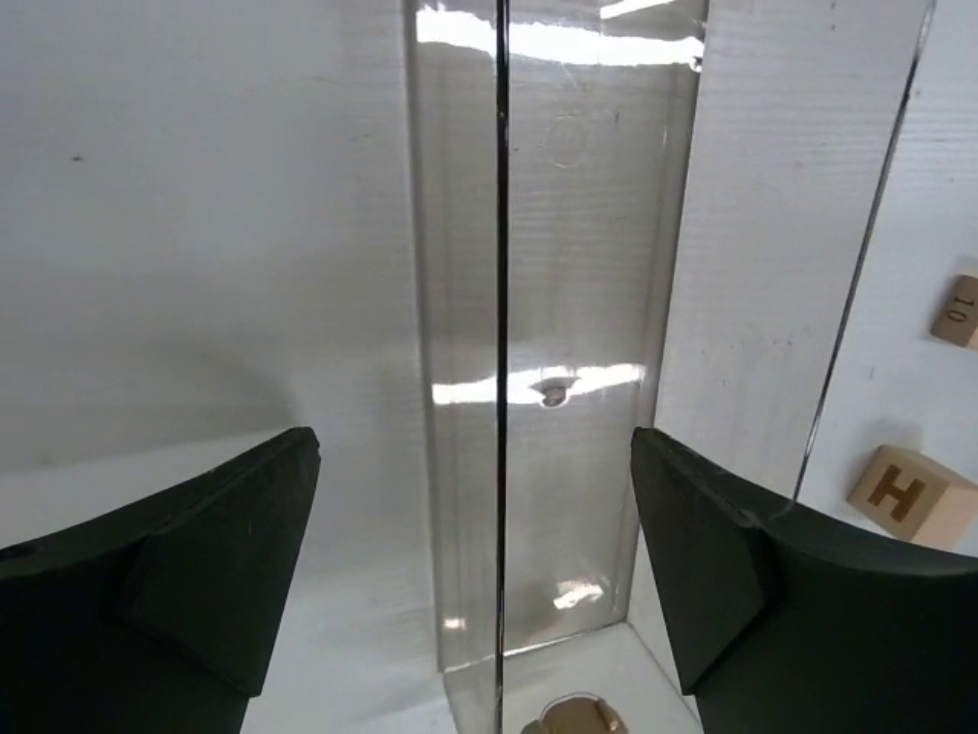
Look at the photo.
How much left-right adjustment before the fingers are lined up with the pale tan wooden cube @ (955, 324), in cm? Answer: 17.9 cm right
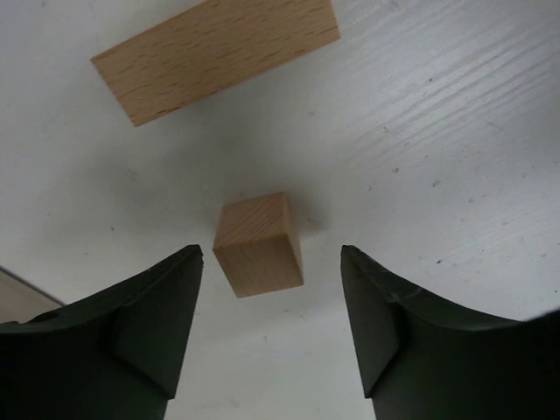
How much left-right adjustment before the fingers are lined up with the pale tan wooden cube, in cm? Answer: 0.4 cm left
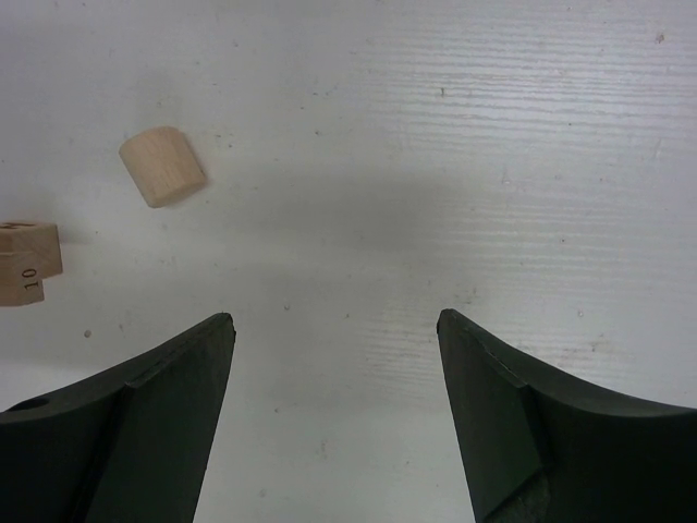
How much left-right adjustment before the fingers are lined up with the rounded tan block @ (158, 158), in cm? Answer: 8.1 cm left
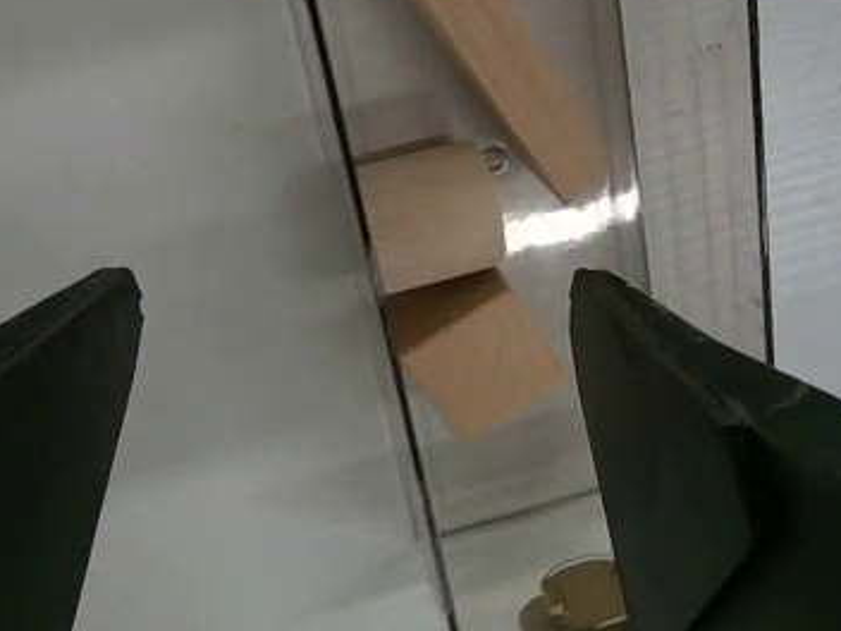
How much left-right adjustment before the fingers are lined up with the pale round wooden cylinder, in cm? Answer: 1.7 cm right
